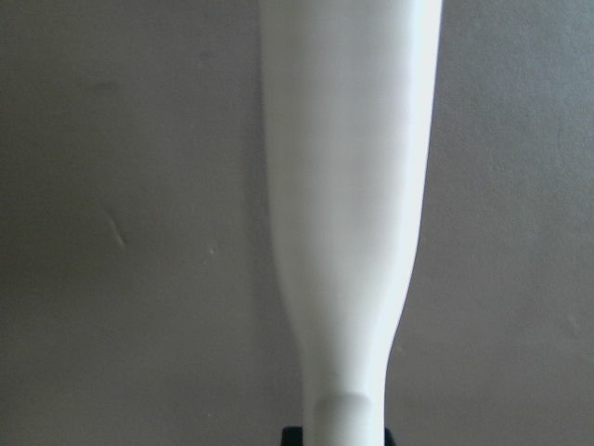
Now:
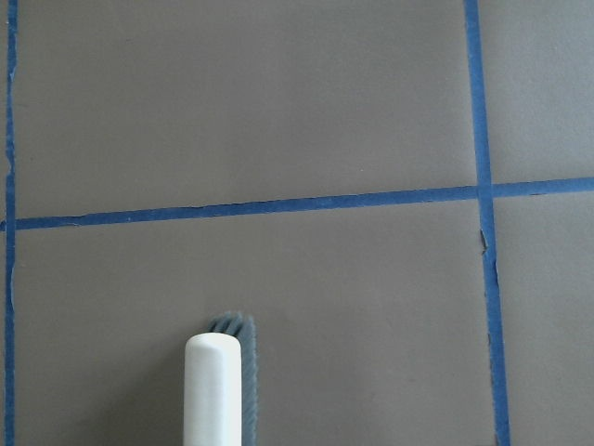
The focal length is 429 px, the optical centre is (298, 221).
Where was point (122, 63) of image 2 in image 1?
out of view
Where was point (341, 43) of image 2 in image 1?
out of view
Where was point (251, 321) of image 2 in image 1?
out of view
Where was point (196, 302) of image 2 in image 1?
out of view
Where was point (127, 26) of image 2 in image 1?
out of view
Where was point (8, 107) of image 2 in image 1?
out of view
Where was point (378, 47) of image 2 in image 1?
out of view
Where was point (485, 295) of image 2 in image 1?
out of view
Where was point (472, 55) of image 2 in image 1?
out of view
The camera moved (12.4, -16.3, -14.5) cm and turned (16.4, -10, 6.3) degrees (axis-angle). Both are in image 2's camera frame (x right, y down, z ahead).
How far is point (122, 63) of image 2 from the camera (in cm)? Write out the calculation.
Match in image 1: out of view, so can't triangulate
Depth by eye ≈ 37.4 cm
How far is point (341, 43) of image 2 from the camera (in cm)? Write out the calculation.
Match in image 1: out of view, so can't triangulate
Depth by eye ≈ 34.7 cm
